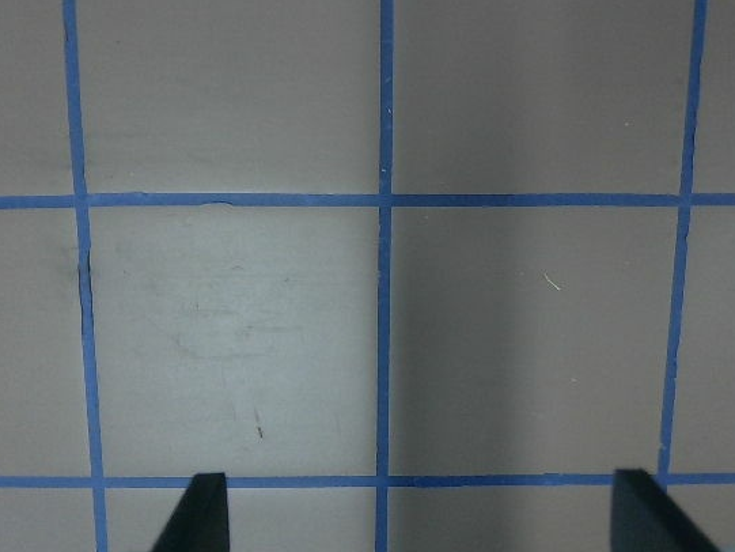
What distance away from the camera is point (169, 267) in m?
0.506

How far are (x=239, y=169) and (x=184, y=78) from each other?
0.081 metres

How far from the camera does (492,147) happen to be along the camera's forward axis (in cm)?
49.3

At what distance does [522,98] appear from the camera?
48.7 cm

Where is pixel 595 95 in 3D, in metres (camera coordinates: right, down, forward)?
(0.178, -0.141, 0.487)

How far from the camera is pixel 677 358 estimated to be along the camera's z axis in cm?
52.5

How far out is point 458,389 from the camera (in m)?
0.527

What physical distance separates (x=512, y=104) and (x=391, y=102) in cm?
9.5

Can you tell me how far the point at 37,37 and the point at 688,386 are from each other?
592 millimetres

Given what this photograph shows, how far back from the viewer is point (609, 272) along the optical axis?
51.1cm

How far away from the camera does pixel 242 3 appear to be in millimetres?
472

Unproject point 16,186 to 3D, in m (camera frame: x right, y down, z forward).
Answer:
(-0.276, -0.070, 0.493)

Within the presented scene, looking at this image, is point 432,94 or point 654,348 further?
point 654,348

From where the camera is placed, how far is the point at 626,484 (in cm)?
13.8

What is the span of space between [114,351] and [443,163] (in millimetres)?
307

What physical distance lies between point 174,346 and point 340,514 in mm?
201

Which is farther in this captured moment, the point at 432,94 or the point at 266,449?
the point at 266,449

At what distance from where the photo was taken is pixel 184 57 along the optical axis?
0.478 meters

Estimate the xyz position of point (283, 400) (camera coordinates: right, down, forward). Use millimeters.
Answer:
(-70, 103, 526)

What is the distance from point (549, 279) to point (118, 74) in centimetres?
37.6
